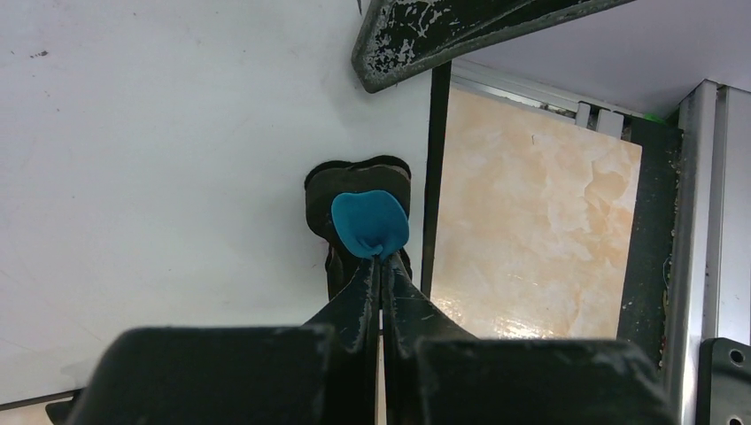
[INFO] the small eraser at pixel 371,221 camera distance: 0.121 m
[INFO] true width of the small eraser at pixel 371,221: 0.023 m
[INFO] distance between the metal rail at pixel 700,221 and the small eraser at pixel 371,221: 0.286 m
